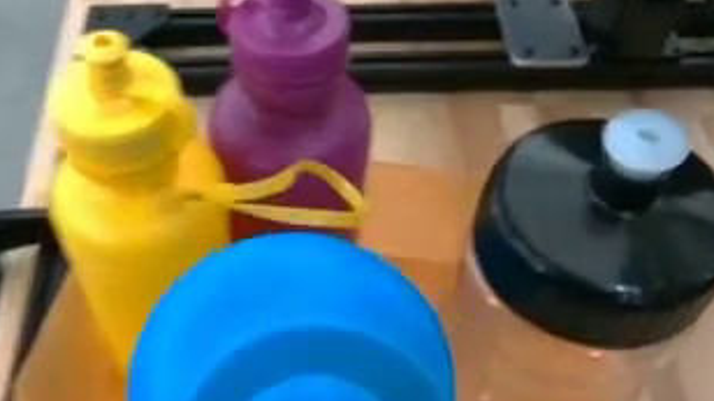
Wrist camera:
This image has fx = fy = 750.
If both were identical tools, which would look larger to this wrist camera, the purple bottle at column 290, row 114 or the cap at column 606, row 260?
A. the cap
B. the purple bottle

A

Using column numbers that increase to the right, is the column of the cap at column 606, row 260 the smaller number compared with the purple bottle at column 290, row 114?
A. yes
B. no

B

If the only one of the blue bottle at column 290, row 337 and the cap at column 606, row 260 left unmoved is the one nearest the lens, is the blue bottle at column 290, row 337 left unmoved?
A. no
B. yes

B

After exchanging the positions of the blue bottle at column 290, row 337 and the purple bottle at column 290, row 114, would the camera see the purple bottle at column 290, row 114 as the more distant of the two?
A. yes
B. no

B

In a horizontally mirrored copy of this shot, the blue bottle at column 290, row 337 sits on which side of the cap at column 606, row 260, left or right?
A. left
B. right

B

